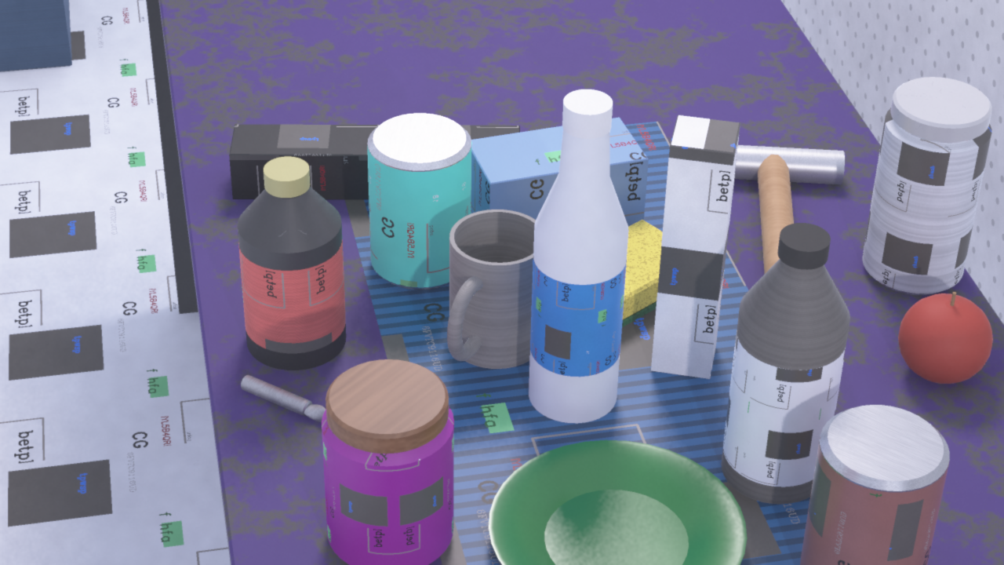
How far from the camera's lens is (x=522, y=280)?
125.7cm

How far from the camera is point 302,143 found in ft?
4.751

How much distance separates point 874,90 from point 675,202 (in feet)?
3.045

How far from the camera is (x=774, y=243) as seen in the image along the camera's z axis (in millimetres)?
1381

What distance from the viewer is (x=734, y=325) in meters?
1.341

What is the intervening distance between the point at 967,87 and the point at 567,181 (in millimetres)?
343

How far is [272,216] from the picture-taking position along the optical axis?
1234 mm

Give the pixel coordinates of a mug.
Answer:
(491,289)

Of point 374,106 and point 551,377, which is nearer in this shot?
point 551,377

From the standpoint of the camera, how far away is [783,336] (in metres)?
1.117

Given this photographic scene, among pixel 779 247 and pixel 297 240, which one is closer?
pixel 779 247

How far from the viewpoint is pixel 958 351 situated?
49.42 inches

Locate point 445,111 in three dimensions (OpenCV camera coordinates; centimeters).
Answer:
(-4.7, -14.4, 157.1)

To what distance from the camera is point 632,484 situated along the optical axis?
3.920 ft

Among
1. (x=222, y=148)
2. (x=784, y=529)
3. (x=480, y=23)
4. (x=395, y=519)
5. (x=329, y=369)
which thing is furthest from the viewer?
(x=480, y=23)

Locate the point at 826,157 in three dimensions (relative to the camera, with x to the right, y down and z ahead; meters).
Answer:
(0.256, -0.099, 1.476)

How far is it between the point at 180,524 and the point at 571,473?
3.510 feet

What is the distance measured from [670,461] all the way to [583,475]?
0.185 ft
